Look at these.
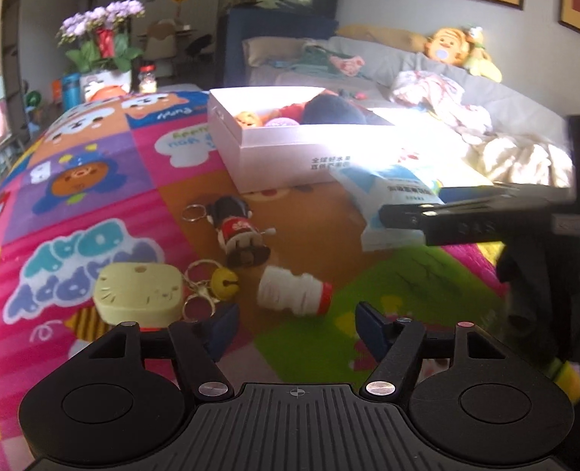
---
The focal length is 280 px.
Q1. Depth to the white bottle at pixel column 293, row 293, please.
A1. 6.3 inches

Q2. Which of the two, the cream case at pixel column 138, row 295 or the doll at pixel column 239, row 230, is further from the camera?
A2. the doll

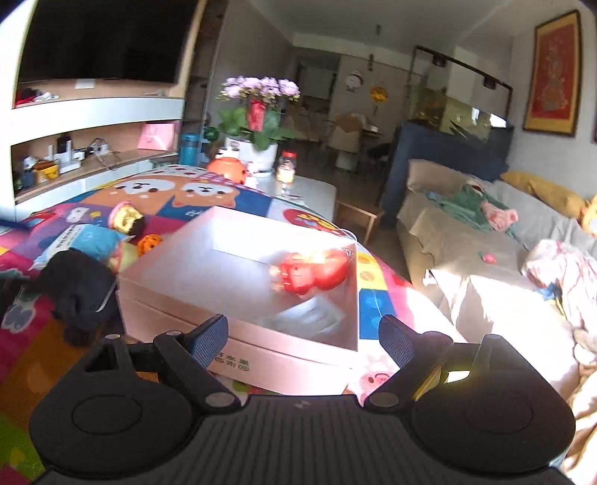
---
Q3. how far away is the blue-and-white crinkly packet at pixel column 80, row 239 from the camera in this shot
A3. 9.9 inches

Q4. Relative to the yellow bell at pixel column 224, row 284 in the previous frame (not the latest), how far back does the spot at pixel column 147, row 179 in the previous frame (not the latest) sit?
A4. 4.5 inches

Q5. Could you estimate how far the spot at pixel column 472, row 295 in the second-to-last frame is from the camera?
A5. 7.8 inches

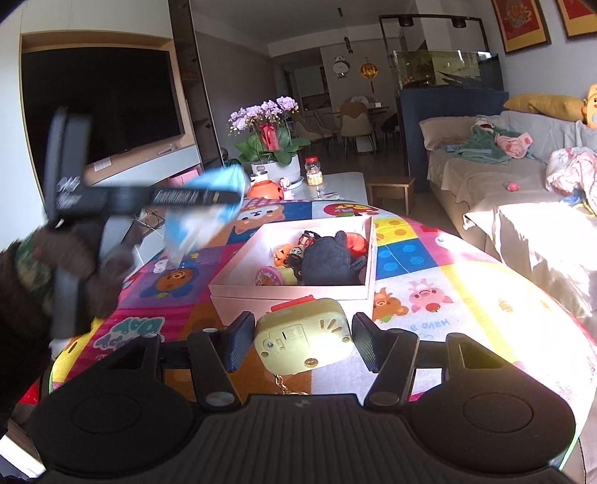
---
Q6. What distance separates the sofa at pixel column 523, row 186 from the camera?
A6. 32.2 inches

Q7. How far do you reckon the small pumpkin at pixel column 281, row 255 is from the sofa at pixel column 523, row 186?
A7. 39.6 inches

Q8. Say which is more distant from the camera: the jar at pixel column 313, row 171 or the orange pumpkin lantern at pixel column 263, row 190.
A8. the jar

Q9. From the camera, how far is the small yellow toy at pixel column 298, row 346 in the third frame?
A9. 4.9 inches

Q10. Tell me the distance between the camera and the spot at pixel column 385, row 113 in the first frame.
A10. 37.4 inches

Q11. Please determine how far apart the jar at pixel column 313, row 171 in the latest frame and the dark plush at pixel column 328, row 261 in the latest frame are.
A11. 44.5 inches

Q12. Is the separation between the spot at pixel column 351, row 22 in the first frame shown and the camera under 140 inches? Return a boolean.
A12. true

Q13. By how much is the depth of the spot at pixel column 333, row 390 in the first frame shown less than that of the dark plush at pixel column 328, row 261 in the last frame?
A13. 10.6 inches

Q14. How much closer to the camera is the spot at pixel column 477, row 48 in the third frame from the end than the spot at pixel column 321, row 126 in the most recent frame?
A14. 132.6 inches

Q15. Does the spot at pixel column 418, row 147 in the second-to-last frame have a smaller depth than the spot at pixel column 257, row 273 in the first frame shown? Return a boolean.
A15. false

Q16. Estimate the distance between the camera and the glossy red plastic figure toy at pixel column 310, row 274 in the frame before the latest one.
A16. 12.4 inches

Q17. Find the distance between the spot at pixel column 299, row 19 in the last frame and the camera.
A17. 137.2 inches

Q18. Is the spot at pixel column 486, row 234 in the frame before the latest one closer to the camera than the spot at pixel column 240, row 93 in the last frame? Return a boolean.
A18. true

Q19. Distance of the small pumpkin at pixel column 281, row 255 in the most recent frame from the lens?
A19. 17.9 inches

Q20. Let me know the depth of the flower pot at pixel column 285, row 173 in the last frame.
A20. 52.7 inches

